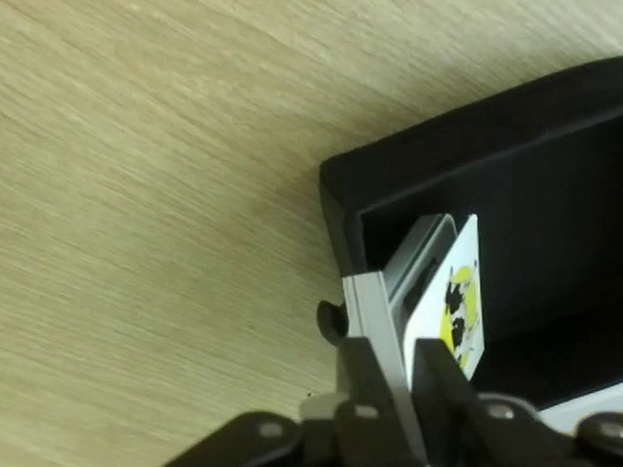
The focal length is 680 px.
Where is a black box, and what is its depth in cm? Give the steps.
Position in the image: (608, 235)
Endpoints: (505, 92), (610, 386)
Size in the image = √((610 − 505)² + (386 − 92)²) = 312 px
Physical size ≈ 15.6 cm
Depth = focal length × physical size / size in the image = 680 × 15.6 / 312 = 34.0 cm
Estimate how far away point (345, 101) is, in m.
0.322
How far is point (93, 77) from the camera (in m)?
0.301
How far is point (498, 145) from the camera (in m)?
0.275
